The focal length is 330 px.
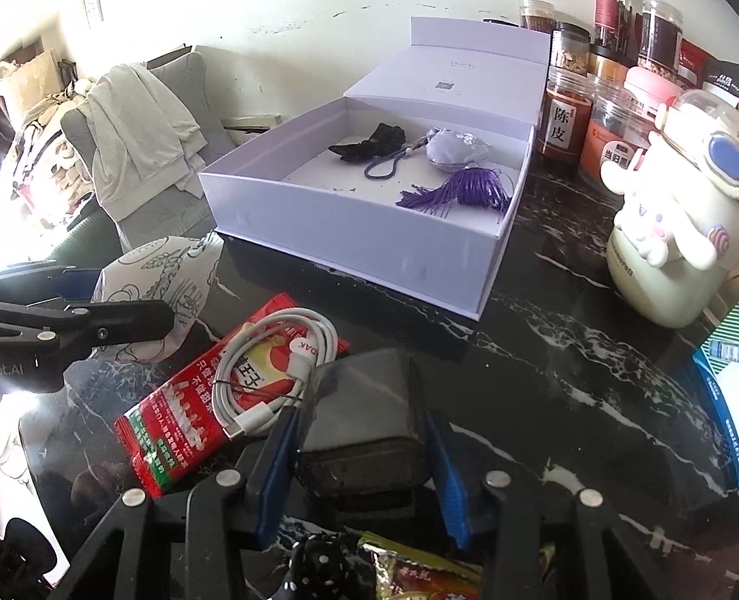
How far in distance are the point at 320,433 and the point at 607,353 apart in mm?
180

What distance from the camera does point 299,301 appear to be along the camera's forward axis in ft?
0.666

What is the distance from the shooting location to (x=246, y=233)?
24.6 cm

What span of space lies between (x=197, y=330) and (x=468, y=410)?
17.1 centimetres

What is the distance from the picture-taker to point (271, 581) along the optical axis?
3.84 inches

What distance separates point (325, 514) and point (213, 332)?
0.130m

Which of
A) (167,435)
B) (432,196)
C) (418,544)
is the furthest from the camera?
(432,196)

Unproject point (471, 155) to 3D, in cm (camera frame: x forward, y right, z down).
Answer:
(26.9, 9.3, -13.3)

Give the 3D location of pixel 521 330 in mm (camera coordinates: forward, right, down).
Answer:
(180, 91, 17)

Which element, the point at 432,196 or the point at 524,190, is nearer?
the point at 432,196

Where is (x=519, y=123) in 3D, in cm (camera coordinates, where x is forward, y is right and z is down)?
(27.4, 15.1, -18.2)

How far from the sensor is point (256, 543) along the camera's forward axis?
0.186ft

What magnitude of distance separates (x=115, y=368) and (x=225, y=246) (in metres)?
0.131

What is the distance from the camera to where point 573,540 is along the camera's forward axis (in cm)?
5.0

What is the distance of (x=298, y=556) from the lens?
0.087 meters

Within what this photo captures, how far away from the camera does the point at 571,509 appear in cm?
5.9

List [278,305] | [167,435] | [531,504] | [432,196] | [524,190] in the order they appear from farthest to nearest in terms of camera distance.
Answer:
1. [524,190]
2. [432,196]
3. [278,305]
4. [167,435]
5. [531,504]

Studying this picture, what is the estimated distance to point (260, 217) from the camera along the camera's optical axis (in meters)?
0.221

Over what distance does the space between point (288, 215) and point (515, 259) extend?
6.35 inches

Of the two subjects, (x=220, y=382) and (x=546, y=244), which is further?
(x=546, y=244)

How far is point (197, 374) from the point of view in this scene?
158 millimetres

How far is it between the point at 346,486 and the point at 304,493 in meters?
0.049

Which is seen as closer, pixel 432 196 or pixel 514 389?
pixel 514 389
